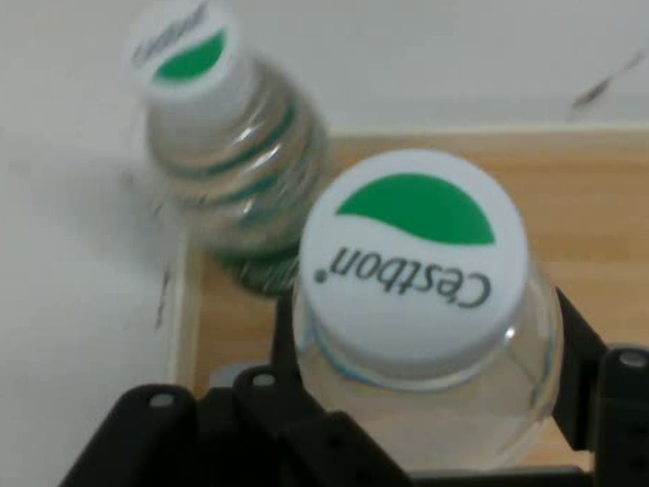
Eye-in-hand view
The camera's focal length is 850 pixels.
Give the depth of the point at 102,43 relative to the camera.
[A] 12.1 inches
[B] 17.3 inches

[B]

So how far away from us is the point at 61,350 in this picture?
[A] 7.9 inches
[B] 4.0 inches
[C] 15.4 inches
[D] 30.2 inches

[C]

At what distance from the camera does the point at 179,96 appear?
[A] 22.3 inches
[B] 8.0 inches
[C] 13.3 inches

[B]

Of the point at 289,402 and the point at 257,123, which one is farther from the camera?
[A] the point at 289,402
[B] the point at 257,123

[B]

Where along the depth axis is the point at 260,95, counting from the camera?
[A] 0.9 inches
[B] 4.1 inches
[C] 1.9 inches
[D] 8.9 inches

[D]

How far is the point at 179,96 located from the point at 257,123?
[A] 2.8 inches
[B] 1.3 inches
[C] 0.9 inches
[D] 1.9 inches

[B]

